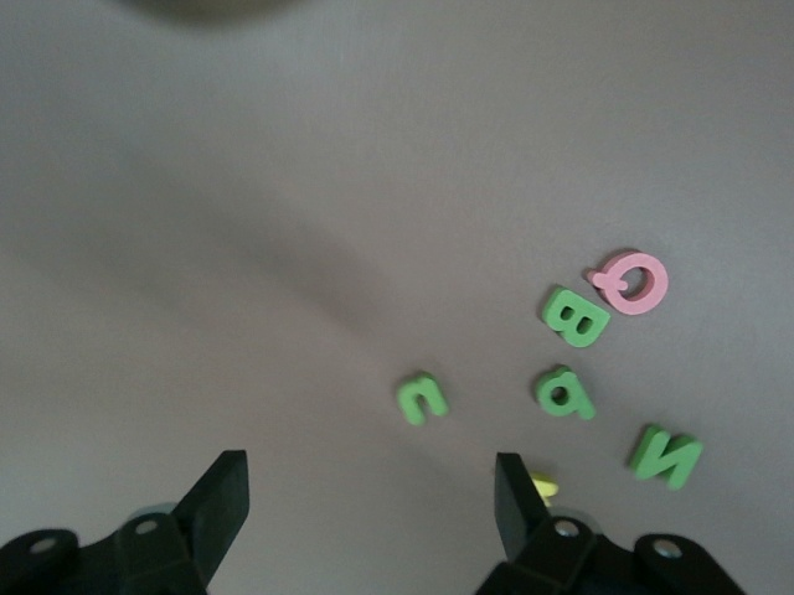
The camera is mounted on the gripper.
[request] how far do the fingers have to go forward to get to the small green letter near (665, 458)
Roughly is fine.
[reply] About 0.10 metres.
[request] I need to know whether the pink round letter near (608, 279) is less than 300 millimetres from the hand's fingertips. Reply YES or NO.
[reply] YES.
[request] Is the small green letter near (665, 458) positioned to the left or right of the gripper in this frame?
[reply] Right.
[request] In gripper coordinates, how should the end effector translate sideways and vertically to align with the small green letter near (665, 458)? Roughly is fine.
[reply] 0.16 metres right, 0.04 metres down.
